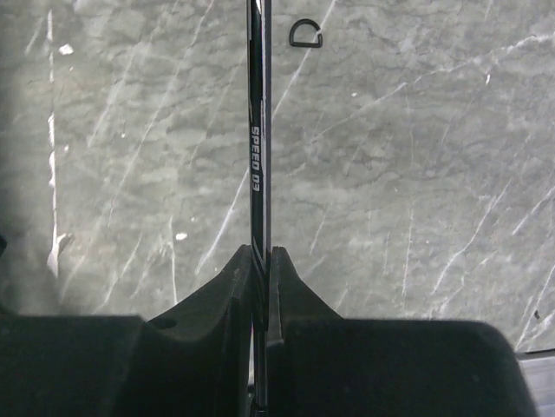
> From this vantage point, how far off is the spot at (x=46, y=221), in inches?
Approx. 10.0 in.
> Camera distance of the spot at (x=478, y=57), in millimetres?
Approx. 318 mm.
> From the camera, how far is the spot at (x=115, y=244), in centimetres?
Approx. 27.0 cm.
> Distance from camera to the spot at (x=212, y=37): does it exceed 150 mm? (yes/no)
Yes.
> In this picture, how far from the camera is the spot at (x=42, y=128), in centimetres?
Approx. 23.9 cm.
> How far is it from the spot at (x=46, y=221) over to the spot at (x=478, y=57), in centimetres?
Approx. 36.1 cm.
